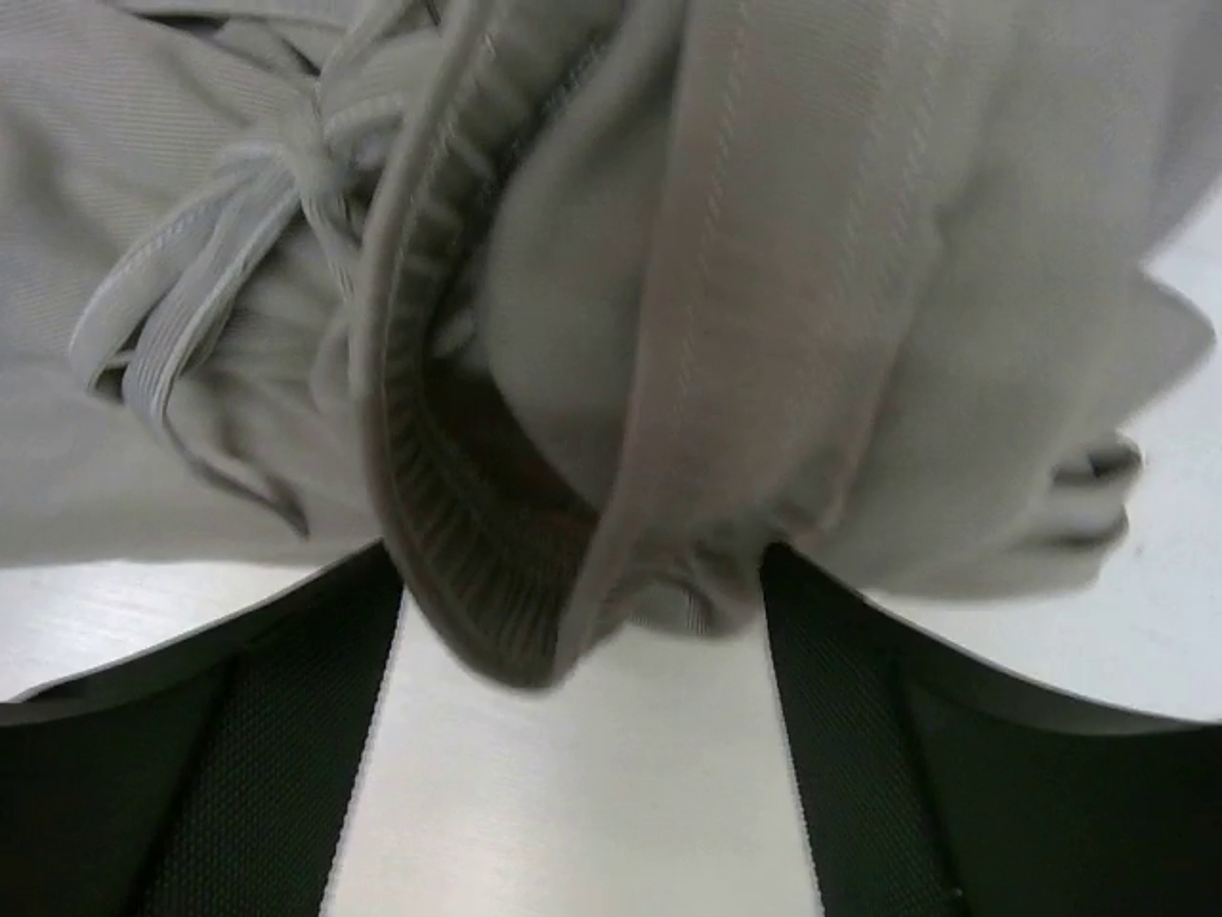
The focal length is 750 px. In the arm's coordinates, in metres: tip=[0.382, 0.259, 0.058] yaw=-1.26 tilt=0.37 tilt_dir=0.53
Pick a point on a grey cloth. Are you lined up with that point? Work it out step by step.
Grey cloth: at (583, 300)
Going straight down, the gripper lands at: (579, 553)
Gap right in the picture: about 0.003 m
Gap up in the picture: about 0.055 m
Picture right, in the arm's axes = (cos(yaw), sin(yaw)) = (cos(-1.26), sin(-1.26)) = (0.306, -0.952)
Picture up, in the arm's axes = (-sin(yaw), cos(yaw)) = (0.952, 0.306)
Move = gap right * picture right + gap up * picture up = 0.003 * (0.306, -0.952) + 0.055 * (0.952, 0.306) = (0.053, 0.014) m
Target = tip + move = (0.382, 0.259) + (0.053, 0.014) = (0.435, 0.273) m
Length of the move = sqrt(0.053^2 + 0.014^2) = 0.055 m
Lined up (within 0.02 m)? 0.055 >= 0.02, so no
